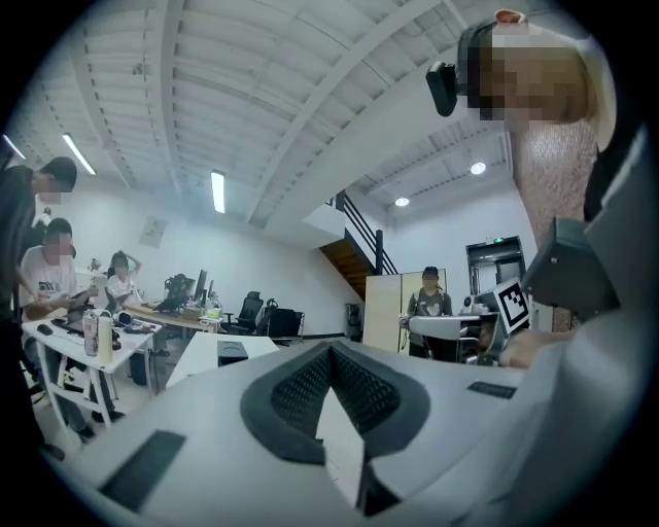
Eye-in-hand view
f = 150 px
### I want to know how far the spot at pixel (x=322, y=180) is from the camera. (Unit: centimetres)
About 217.0 cm

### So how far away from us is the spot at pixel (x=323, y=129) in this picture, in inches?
About 65.4 in

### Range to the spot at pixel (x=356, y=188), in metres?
About 7.135 m

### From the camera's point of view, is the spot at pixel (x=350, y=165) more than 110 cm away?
Yes

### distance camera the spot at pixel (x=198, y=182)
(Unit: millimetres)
About 2092 mm

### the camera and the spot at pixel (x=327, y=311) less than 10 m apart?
Yes

